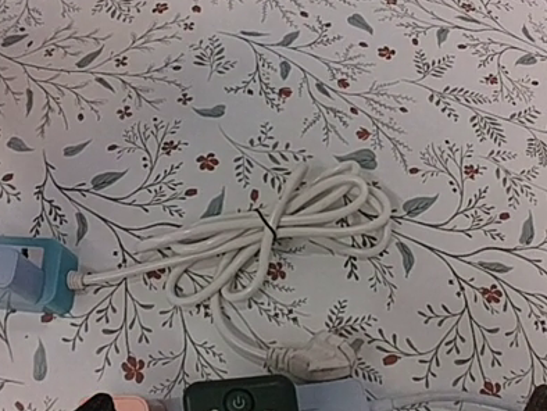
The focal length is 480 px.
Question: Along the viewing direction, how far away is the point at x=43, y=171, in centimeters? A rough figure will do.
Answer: 37 cm

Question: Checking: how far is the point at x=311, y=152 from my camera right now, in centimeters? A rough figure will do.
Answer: 38 cm

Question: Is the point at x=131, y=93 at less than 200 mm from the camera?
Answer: no

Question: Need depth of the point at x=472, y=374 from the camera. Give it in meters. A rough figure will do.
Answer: 0.30 m

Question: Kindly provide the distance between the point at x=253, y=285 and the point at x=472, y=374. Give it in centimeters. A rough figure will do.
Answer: 17 cm

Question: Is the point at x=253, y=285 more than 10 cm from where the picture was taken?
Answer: yes

